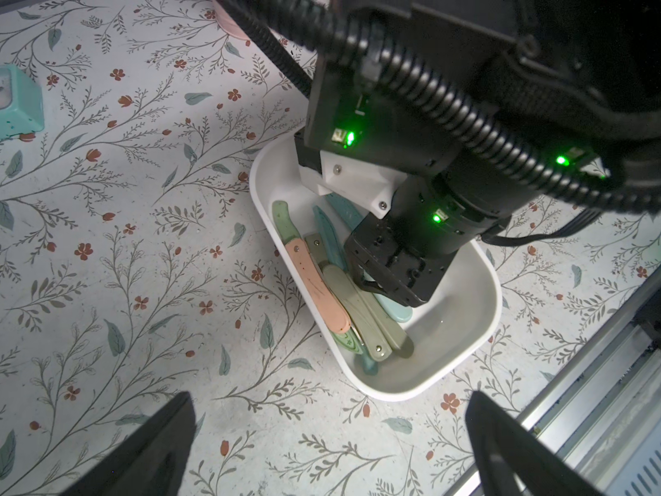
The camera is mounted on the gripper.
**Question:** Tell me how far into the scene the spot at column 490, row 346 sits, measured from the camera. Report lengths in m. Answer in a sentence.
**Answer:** The photo places the spot at column 490, row 346 at a depth of 0.301 m.

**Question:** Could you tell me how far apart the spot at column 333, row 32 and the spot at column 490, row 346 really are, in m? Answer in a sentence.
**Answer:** Measured in 3D, the distance from the spot at column 333, row 32 to the spot at column 490, row 346 is 0.323 m.

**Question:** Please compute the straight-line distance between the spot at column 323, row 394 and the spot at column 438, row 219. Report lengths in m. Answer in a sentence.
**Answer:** The direct distance between the spot at column 323, row 394 and the spot at column 438, row 219 works out to 0.196 m.

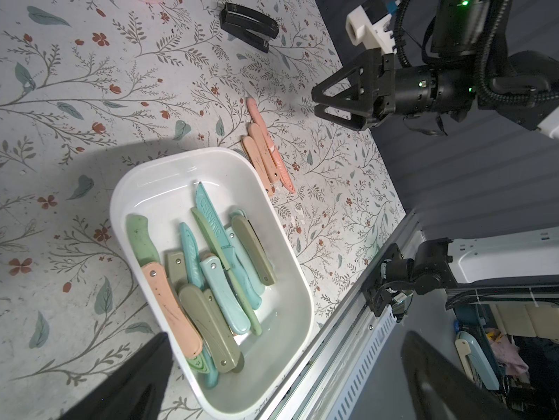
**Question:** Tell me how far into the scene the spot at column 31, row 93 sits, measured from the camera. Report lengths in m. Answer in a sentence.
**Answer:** The photo places the spot at column 31, row 93 at a depth of 0.234 m.

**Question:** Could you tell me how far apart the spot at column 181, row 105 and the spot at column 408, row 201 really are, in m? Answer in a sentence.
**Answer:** Measured in 3D, the distance from the spot at column 181, row 105 to the spot at column 408, row 201 is 0.699 m.

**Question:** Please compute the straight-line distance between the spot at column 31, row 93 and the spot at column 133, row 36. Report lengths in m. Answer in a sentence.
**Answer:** The direct distance between the spot at column 31, row 93 and the spot at column 133, row 36 works out to 0.142 m.

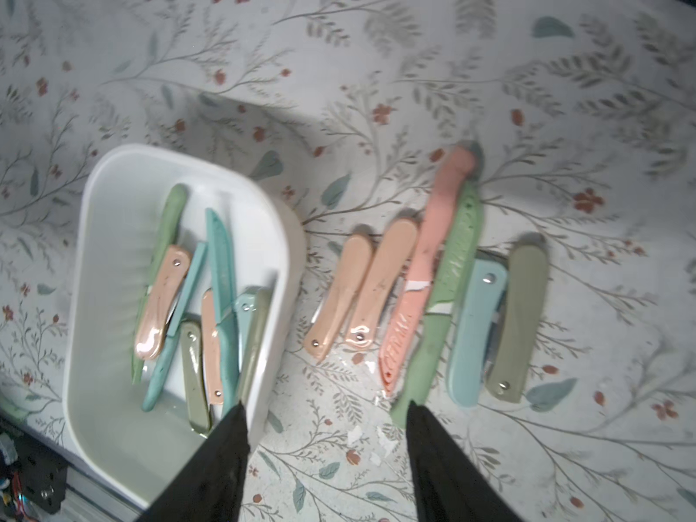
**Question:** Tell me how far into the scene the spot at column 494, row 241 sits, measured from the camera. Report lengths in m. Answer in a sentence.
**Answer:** The photo places the spot at column 494, row 241 at a depth of 0.203 m.

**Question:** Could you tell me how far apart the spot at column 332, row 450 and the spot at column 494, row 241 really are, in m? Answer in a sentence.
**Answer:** Measured in 3D, the distance from the spot at column 332, row 450 to the spot at column 494, row 241 is 0.202 m.

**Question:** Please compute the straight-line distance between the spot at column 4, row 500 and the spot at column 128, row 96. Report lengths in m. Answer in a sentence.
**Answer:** The direct distance between the spot at column 4, row 500 and the spot at column 128, row 96 works out to 0.499 m.

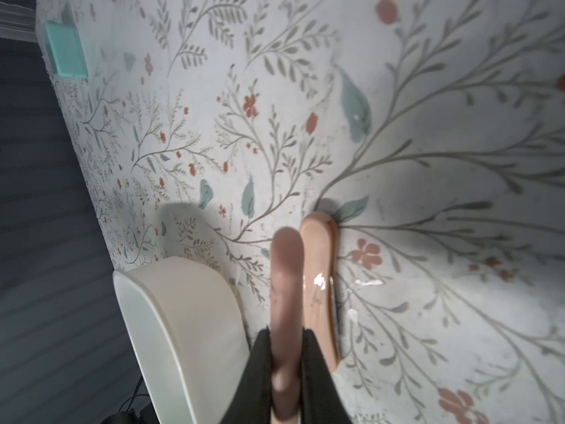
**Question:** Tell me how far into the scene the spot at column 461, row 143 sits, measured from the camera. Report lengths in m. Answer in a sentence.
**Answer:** The photo places the spot at column 461, row 143 at a depth of 0.083 m.

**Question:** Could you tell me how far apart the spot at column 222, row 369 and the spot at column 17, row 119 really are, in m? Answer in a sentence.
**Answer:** Measured in 3D, the distance from the spot at column 222, row 369 to the spot at column 17, row 119 is 0.693 m.

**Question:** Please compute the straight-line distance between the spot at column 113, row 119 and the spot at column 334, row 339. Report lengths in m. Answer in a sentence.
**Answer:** The direct distance between the spot at column 113, row 119 and the spot at column 334, row 339 works out to 0.379 m.

